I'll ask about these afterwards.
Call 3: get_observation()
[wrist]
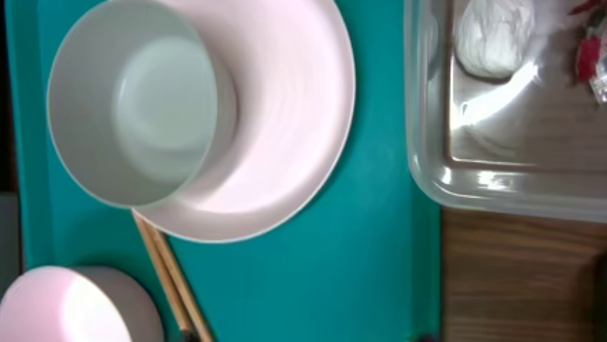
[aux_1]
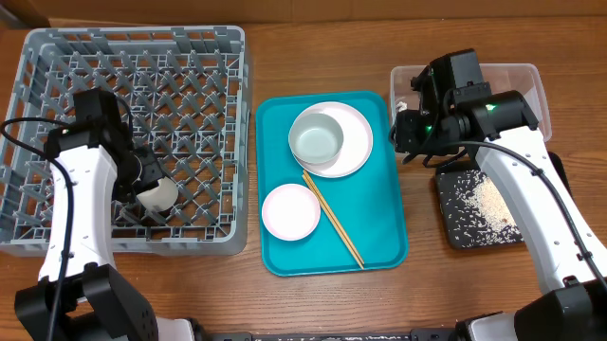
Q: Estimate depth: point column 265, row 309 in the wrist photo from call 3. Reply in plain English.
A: Around 11.5 inches.
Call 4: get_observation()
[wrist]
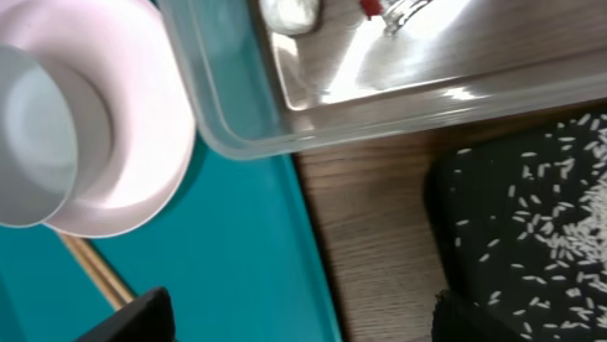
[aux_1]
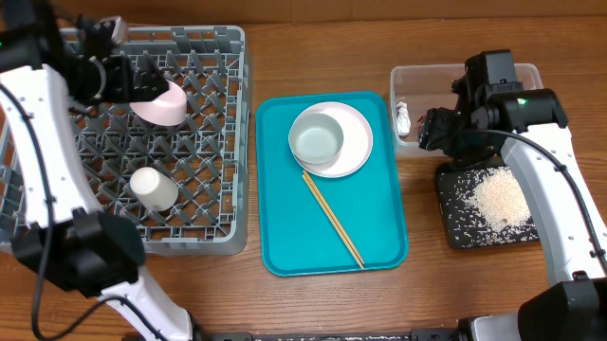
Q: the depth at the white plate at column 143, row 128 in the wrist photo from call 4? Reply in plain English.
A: Roughly 11.2 inches.
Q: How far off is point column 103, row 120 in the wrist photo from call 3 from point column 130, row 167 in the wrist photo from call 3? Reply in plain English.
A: Just about 1.4 inches.
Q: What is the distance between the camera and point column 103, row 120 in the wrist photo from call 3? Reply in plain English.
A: Maybe 12.1 inches.
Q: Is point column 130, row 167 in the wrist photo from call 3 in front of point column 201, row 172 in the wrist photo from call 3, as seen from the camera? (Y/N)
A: N
